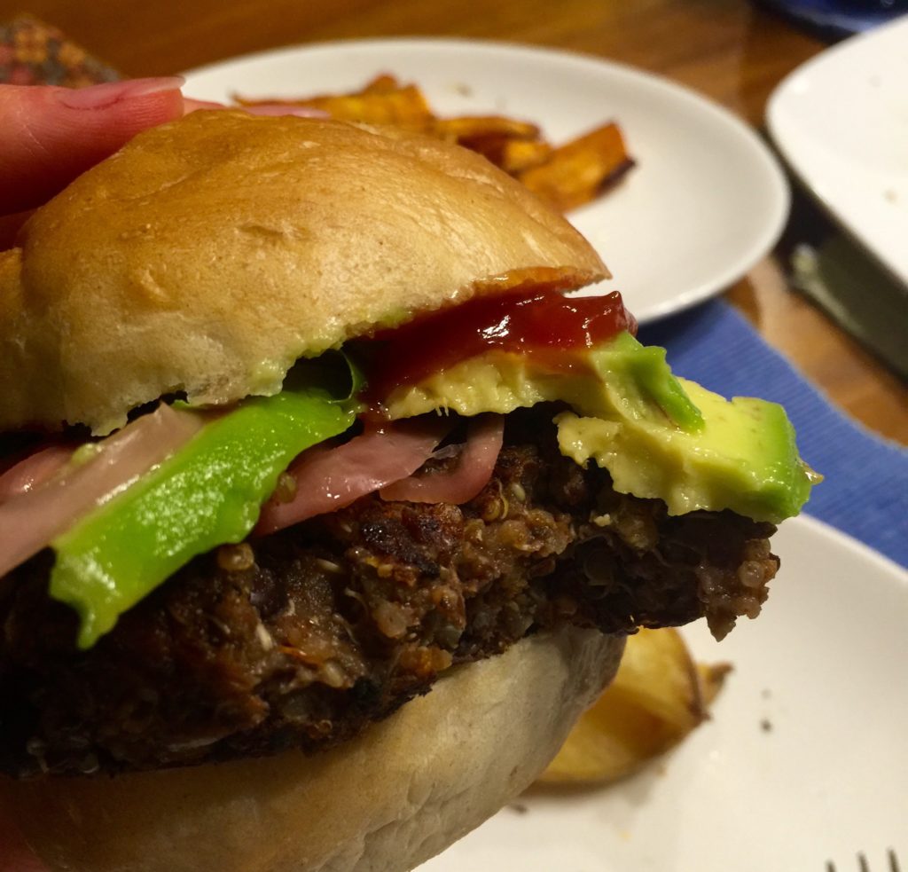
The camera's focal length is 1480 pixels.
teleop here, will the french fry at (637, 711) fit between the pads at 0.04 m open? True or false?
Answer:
True
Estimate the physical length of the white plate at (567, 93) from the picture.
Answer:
Estimated 0.233 m.
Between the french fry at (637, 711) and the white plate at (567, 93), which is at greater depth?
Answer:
The white plate is deeper.
